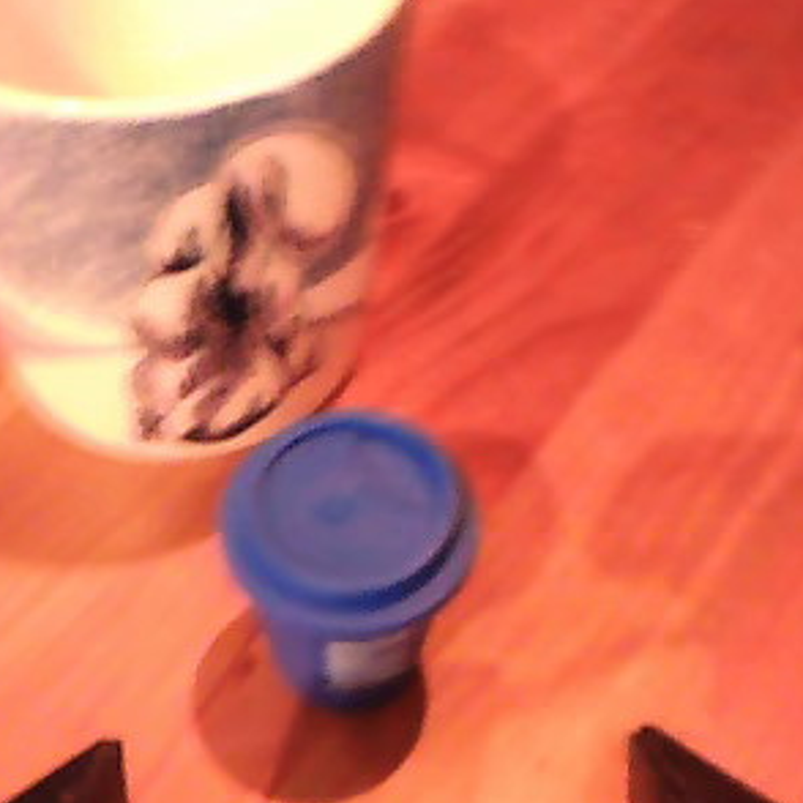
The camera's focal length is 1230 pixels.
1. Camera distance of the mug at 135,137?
161 mm
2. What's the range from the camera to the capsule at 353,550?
167 mm
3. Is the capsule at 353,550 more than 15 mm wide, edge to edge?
Yes
